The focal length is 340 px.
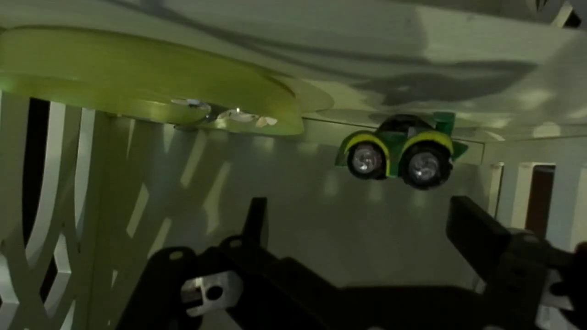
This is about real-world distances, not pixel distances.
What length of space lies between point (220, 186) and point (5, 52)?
0.691ft

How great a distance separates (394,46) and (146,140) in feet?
0.93

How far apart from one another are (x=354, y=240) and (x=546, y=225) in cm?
15.8

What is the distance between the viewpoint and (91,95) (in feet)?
0.77

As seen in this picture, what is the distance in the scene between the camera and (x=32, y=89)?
0.21m

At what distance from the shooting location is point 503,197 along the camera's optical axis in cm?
29.6

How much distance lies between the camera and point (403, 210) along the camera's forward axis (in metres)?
0.34

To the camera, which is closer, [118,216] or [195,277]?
[195,277]

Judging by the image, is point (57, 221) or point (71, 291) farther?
point (71, 291)

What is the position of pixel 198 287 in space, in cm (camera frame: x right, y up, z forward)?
(-3.2, -4.0, 11.1)

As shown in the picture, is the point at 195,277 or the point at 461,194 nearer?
the point at 195,277

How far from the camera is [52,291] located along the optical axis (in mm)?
284

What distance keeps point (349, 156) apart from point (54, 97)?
0.671 feet

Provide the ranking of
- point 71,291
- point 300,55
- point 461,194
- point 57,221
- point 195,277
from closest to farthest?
1. point 195,277
2. point 300,55
3. point 57,221
4. point 71,291
5. point 461,194

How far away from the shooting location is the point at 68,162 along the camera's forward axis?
27.4cm

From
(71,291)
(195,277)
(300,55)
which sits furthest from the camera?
(71,291)

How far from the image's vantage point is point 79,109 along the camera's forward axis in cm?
27.9

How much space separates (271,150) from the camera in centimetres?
33.3

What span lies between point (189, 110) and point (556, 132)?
269 mm

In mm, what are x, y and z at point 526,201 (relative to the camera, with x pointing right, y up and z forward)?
(191, -29, 278)

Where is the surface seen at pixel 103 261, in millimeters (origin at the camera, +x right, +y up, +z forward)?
(-190, -93, 333)

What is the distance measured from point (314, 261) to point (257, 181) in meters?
0.10

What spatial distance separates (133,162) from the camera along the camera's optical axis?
330 millimetres
